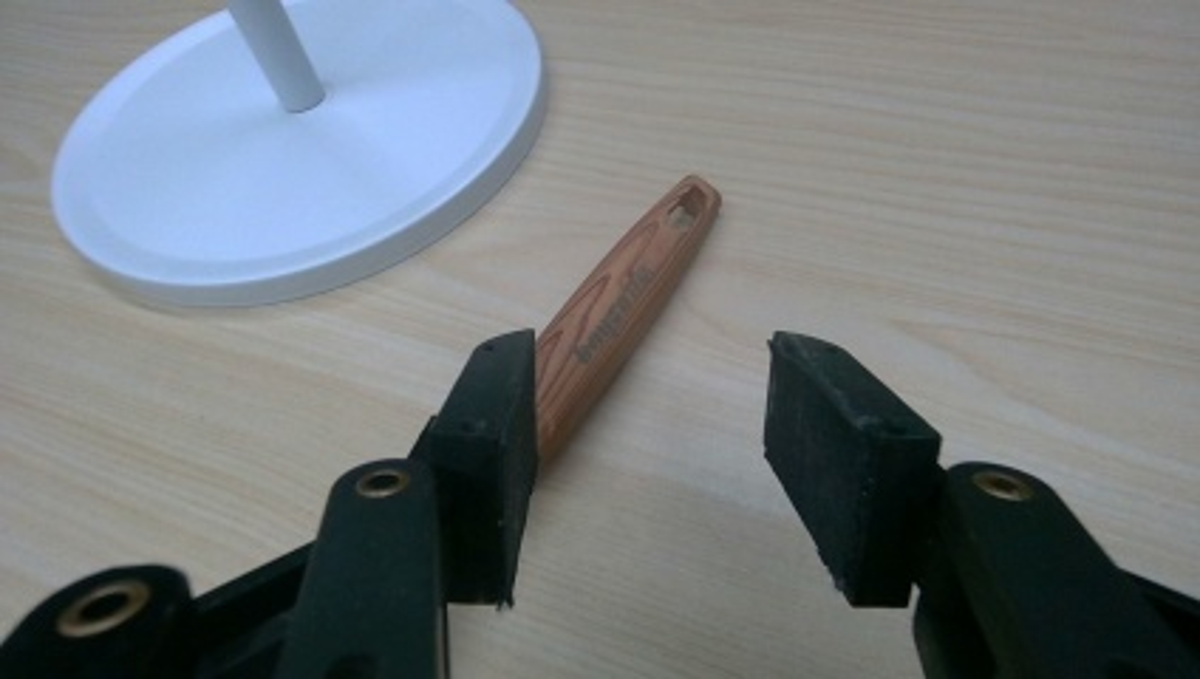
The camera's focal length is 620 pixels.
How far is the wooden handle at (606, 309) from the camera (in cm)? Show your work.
Actual size ≈ 2.4 cm
Endpoints: (577, 288), (641, 335)
Apparent size = √((641 − 577)² + (335 − 288)²) = 79 px
Distance = focal length × actual size ÷ apparent size = 620 × 2.4 ÷ 79 = 18.8 cm
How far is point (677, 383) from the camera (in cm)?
18.5
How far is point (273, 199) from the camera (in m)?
0.232
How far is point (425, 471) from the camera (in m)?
0.069
